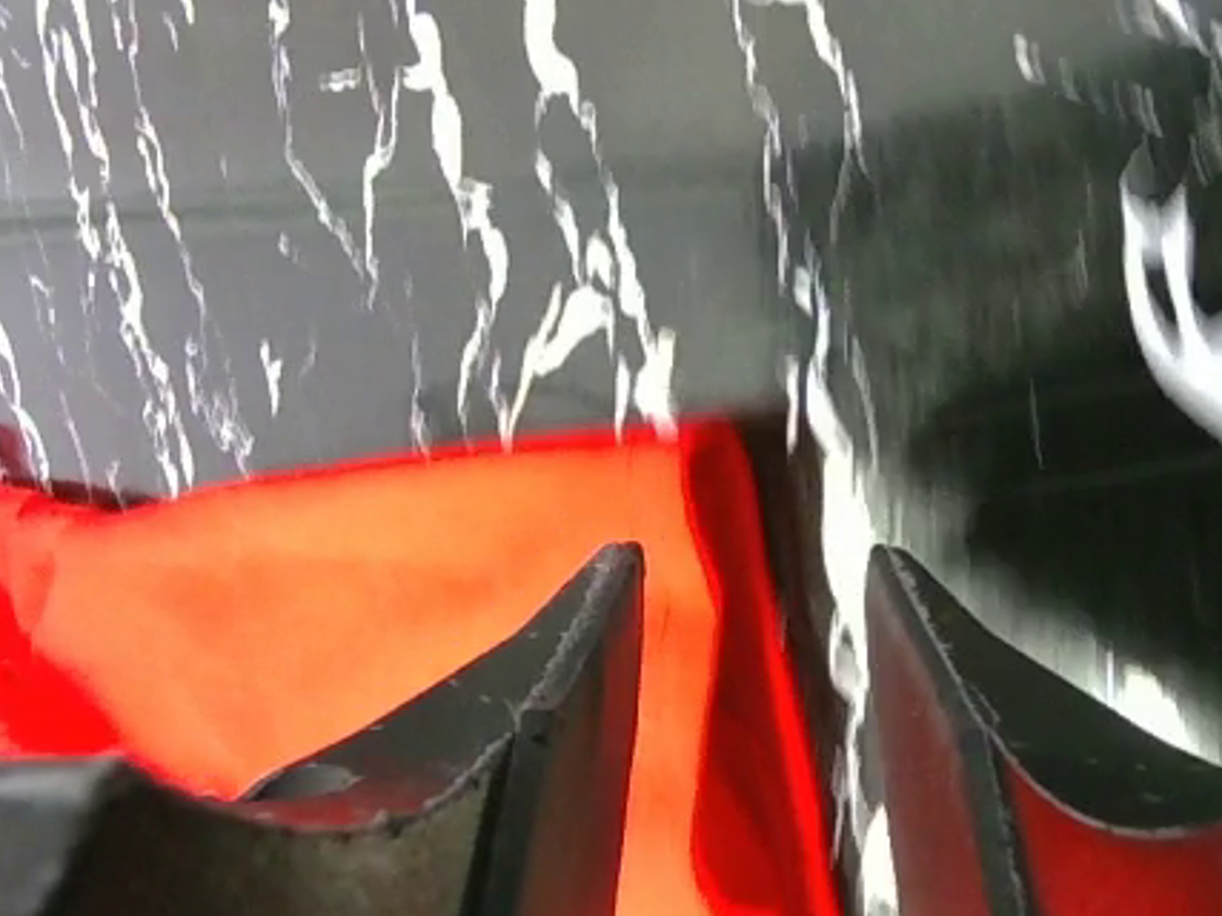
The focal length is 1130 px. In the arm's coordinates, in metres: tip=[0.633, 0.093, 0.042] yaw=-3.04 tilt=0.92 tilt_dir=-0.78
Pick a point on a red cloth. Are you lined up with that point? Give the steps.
Red cloth: pixel (210, 634)
Where the gripper would land if lowered vertically: (846, 532)
Offset right in the image ~ -0.212 m
Offset up in the image ~ -0.069 m
Image right, in the arm's axes = (cos(yaw), sin(yaw)) = (cos(-3.04), sin(-3.04)) = (-0.995, -0.101)
Image up, in the arm's axes = (-sin(yaw), cos(yaw)) = (0.101, -0.995)
Move = offset right * image right + offset up * image up = -0.212 * (-0.995, -0.101) + (-0.069) * (0.101, -0.995) = (0.204, 0.090) m
New position = tip + move = (0.633, 0.093) + (0.204, 0.090) = (0.837, 0.183) m
Length of the move = sqrt(0.204**2 + 0.090**2) = 0.223 m
Lined up (within 0.02 m)? 0.223 >= 0.02, so no
